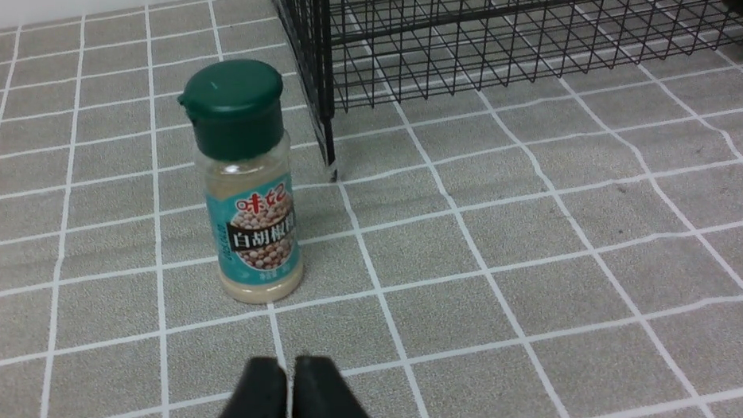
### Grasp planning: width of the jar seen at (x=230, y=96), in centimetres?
3.3

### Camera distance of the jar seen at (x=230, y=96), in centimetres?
25.3

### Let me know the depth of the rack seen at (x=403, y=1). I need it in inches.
18.5

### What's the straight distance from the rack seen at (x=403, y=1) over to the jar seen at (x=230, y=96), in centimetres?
25.9

